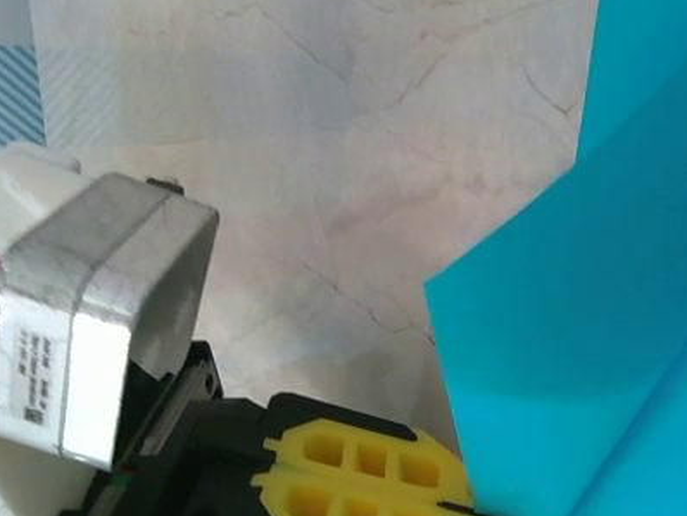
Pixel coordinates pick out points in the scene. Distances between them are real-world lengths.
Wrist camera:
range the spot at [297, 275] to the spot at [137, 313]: 14.1cm
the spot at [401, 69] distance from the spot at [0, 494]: 13.5cm
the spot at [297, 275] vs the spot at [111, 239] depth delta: 13.1cm
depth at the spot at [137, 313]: 11.2cm
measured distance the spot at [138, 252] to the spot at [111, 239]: 0.5cm
